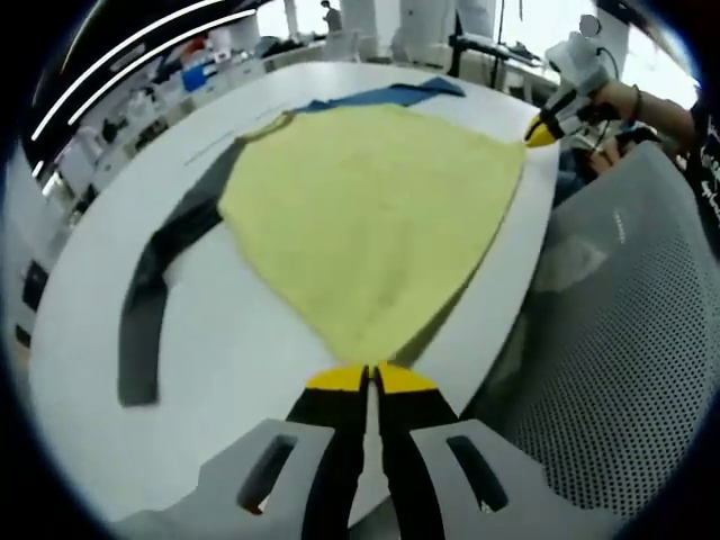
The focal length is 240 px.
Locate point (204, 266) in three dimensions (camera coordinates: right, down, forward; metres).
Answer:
(-0.168, 0.001, 0.203)

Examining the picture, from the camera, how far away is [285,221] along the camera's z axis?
0.223 metres

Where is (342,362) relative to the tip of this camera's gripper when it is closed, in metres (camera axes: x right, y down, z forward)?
(-0.015, 0.015, 0.026)

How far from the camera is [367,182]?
244mm

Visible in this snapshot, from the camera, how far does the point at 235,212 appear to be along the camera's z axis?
23.9 cm

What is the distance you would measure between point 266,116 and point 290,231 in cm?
37.6

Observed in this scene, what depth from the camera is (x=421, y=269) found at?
185 mm

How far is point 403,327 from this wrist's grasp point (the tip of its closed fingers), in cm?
4.5

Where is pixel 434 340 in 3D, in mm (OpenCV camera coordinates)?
(46, 52, 155)

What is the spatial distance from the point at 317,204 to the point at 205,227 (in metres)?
0.143

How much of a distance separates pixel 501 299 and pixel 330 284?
136 mm

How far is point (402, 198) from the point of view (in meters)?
0.229

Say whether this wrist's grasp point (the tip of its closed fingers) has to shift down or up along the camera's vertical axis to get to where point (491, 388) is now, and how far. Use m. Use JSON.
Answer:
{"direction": "down", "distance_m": 0.038}

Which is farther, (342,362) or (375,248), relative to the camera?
(375,248)

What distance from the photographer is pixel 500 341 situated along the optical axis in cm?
14.9

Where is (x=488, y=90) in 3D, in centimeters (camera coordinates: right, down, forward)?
(34.0, -49.3, 47.8)

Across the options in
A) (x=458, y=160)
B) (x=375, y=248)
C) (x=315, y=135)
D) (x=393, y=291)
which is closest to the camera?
(x=393, y=291)

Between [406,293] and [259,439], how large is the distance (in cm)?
14.1

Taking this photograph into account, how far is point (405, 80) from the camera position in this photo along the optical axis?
495 millimetres

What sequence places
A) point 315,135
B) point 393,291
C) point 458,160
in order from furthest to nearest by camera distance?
point 315,135
point 458,160
point 393,291

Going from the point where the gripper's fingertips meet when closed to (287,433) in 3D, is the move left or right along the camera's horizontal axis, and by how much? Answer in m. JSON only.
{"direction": "left", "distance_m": 0.022}

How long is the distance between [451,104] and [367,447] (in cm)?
54.5

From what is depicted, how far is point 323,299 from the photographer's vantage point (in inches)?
6.96

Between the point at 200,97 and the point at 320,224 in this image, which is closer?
the point at 320,224

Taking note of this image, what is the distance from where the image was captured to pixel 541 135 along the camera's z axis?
0.228 metres

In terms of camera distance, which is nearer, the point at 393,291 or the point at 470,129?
the point at 393,291

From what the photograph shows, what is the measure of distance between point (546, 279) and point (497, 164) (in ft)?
0.546
